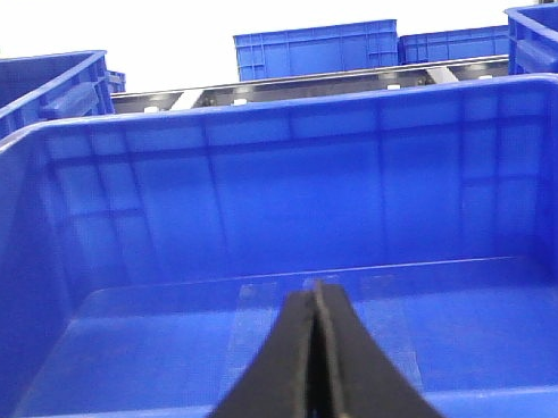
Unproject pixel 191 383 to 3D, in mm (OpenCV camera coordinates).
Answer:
(-61, 123, 408)

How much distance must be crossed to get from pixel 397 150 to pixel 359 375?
0.379m

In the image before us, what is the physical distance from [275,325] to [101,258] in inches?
17.34

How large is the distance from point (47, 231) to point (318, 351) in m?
0.416

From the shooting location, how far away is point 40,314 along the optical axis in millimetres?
444

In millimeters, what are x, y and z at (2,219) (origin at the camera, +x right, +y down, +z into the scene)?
(-192, 7, 403)

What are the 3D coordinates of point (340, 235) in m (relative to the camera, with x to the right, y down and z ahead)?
(0.053, 0.023, 0.483)

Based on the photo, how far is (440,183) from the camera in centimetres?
45.6

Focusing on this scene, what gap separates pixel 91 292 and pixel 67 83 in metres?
0.256

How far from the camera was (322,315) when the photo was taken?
0.100 meters

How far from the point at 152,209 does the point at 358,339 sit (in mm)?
409

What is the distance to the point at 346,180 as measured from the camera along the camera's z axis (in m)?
0.458

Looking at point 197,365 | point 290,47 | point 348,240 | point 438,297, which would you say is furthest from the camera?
point 290,47

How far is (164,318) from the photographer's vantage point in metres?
0.474

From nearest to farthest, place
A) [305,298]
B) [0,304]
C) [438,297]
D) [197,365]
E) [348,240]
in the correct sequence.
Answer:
[305,298] < [0,304] < [197,365] < [438,297] < [348,240]

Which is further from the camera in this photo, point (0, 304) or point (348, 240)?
point (348, 240)

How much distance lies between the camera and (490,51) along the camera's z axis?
67.46 inches

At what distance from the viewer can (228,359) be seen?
42.3 centimetres

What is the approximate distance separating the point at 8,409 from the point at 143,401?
88 millimetres

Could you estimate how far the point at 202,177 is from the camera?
465 millimetres

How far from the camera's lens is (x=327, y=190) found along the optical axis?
46.4 cm

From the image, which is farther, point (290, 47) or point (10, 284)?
point (290, 47)
